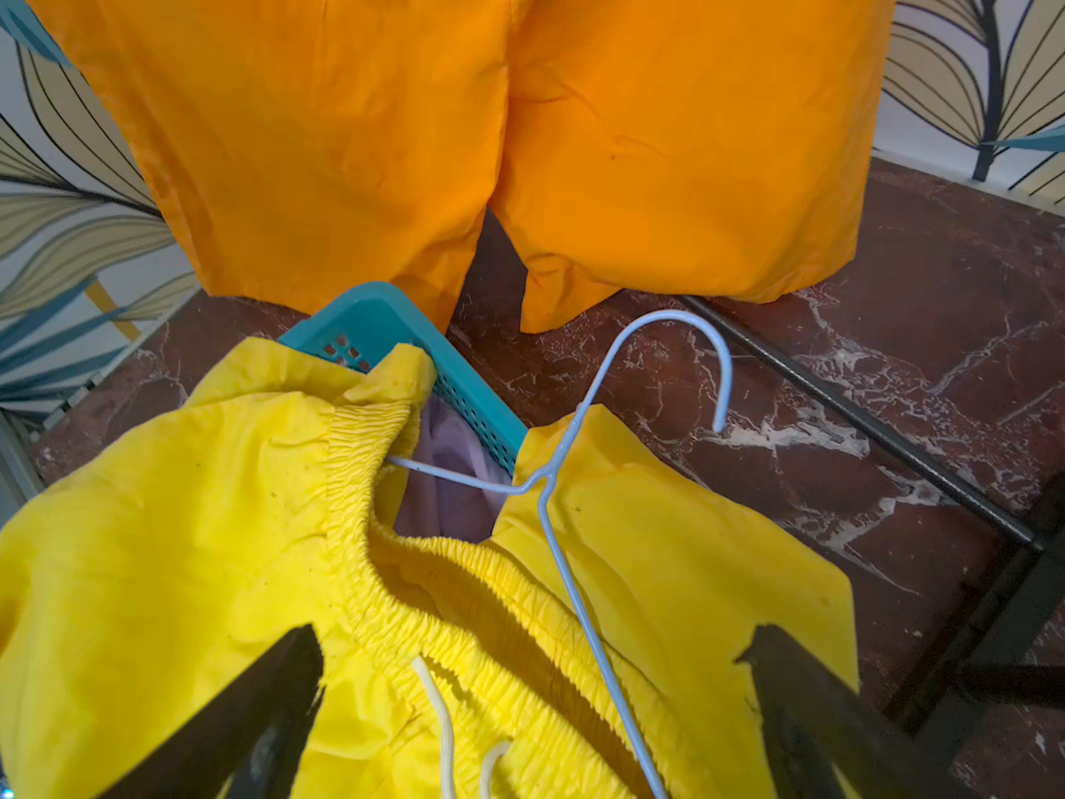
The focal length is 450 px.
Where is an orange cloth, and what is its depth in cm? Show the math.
Location: (313, 123)
Endpoints: (140, 165), (866, 165)
Span in pixels = 866 - 140 = 726 px
True span ≈ 53.2 cm
Distance = focal length · true span / span in pixels = 450 · 53.2 / 726 = 33.0 cm
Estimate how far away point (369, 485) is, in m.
0.208
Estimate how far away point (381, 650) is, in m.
0.198
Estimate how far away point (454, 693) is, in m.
0.187
